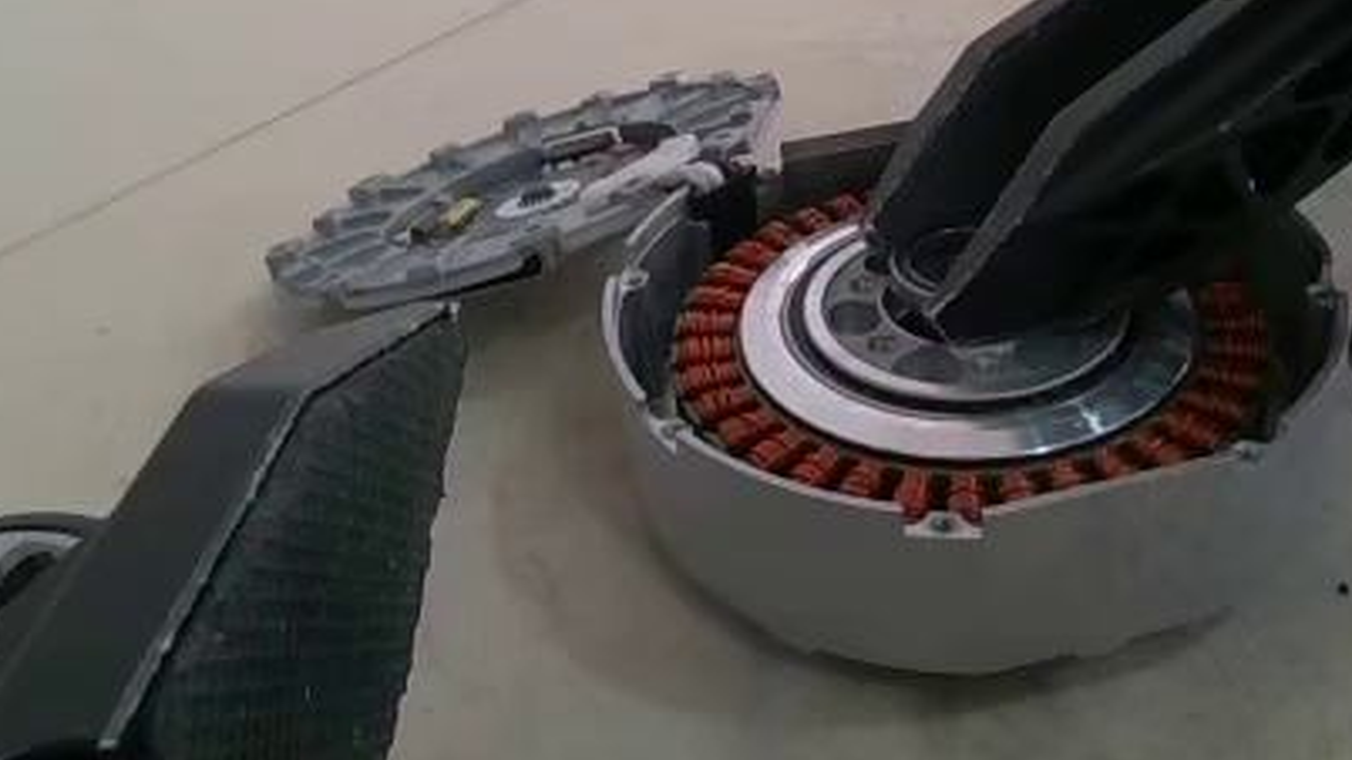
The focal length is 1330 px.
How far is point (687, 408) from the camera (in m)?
0.168
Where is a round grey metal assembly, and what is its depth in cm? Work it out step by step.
Location: (472, 226)
Edge pixels: (293, 292), (776, 88)
Apparent size = sqrt((776 - 293)^2 + (292 - 88)^2) = 524 px
Real size ≈ 8.6 cm
Distance = focal length * real size / apparent size = 1330 * 8.6 / 524 = 21.8 cm
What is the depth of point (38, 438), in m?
0.201
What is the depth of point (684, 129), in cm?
22.9
